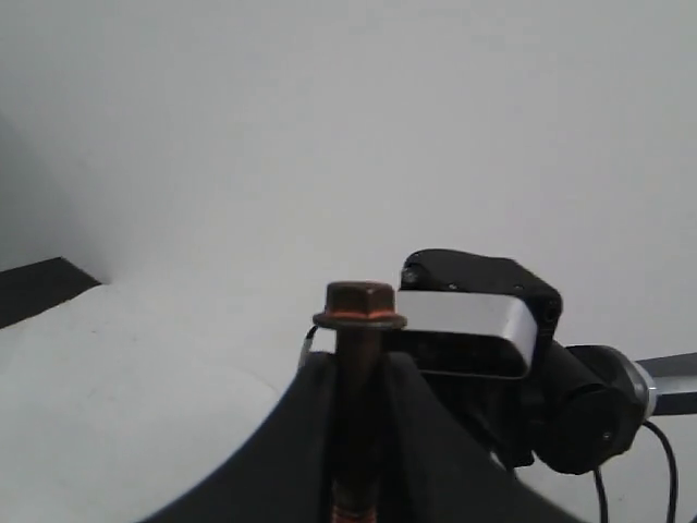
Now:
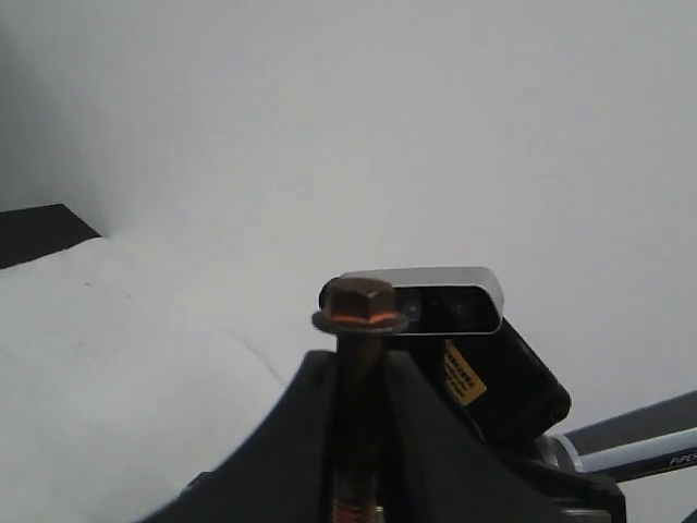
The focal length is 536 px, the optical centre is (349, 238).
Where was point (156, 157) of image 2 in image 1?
[149, 203]
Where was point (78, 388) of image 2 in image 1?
[92, 434]
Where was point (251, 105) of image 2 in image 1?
[236, 146]
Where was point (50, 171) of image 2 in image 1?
[47, 226]
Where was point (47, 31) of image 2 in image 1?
[36, 93]
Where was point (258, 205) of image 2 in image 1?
[251, 240]
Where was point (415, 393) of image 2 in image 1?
on the gripper
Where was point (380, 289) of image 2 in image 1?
moved
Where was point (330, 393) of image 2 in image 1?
on the gripper
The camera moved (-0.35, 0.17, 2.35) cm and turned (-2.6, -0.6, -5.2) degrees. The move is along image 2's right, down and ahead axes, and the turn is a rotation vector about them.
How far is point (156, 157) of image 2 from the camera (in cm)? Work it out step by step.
Match in image 1: (149, 203)
Lens distortion: small
With the camera's turn undone = (149, 203) rotated by (2.6, 0.6, 5.2) degrees = (160, 161)
Parallax in x = 160 - 156 = 4 px, too small to triangulate
Depth by eye ~ 65.4 cm
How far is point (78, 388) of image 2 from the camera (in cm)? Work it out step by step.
Match in image 1: (92, 434)
Lens distortion: small
With the camera's turn undone = (92, 434) rotated by (2.6, 0.6, 5.2) degrees = (87, 383)
Parallax in x = 87 - 78 = 9 px, too small to triangulate
Depth by eye ~ 49.0 cm
